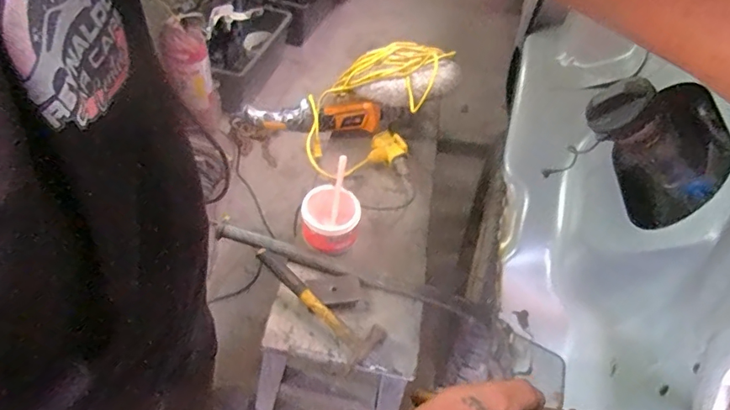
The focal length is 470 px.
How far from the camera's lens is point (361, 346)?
2.403 ft

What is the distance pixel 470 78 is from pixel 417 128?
3.440ft

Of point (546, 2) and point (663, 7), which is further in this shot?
point (546, 2)

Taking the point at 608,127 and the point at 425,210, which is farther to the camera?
the point at 425,210

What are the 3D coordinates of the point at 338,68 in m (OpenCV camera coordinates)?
(-0.125, -0.646, 2.225)

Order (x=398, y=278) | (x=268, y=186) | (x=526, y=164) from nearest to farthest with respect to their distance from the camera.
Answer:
(x=526, y=164), (x=398, y=278), (x=268, y=186)

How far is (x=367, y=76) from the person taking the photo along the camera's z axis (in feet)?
3.175

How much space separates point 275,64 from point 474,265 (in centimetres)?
155.7

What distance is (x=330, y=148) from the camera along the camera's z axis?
1.041 metres

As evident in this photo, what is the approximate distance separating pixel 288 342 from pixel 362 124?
0.507 m

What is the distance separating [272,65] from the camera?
6.845 ft

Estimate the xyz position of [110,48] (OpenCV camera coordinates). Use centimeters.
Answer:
(-13.0, -8.0, 24.0)

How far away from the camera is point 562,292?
628mm

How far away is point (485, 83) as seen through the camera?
2041 millimetres

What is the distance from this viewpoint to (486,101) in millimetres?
2028

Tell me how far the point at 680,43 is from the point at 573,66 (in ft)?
1.814

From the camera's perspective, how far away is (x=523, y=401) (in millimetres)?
344

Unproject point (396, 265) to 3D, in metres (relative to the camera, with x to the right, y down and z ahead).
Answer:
(0.056, 0.109, 0.842)

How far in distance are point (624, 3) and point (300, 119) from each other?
870mm

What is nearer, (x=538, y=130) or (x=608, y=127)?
(x=608, y=127)

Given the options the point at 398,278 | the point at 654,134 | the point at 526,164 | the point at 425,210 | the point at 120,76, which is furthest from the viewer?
the point at 425,210

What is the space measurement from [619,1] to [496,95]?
187.7cm

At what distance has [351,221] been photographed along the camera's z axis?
818mm
